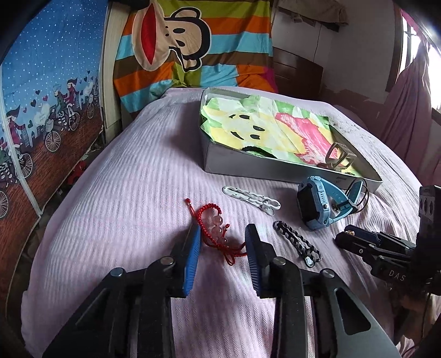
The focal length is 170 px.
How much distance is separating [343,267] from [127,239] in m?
0.187

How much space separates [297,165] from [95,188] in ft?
0.643

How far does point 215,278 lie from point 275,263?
1.60 inches

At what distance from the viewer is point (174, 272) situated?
2.70 inches

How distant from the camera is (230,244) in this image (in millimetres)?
115

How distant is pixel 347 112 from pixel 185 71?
50.86 inches

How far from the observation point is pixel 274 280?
0.223 ft

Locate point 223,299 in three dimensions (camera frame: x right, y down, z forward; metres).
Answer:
(0.002, 0.067, 0.084)

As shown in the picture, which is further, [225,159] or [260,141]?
[260,141]

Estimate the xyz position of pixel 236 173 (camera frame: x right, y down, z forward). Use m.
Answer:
(0.016, -0.012, 0.175)

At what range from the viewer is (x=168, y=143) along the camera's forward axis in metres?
0.175

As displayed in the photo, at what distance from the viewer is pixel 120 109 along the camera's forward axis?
3.560 feet

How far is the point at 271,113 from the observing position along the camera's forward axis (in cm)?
34.5

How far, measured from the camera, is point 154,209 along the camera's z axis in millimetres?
113

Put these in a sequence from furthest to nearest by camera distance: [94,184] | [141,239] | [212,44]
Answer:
[212,44]
[94,184]
[141,239]

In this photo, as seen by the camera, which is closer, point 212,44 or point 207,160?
point 207,160

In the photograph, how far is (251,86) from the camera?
1.091 m
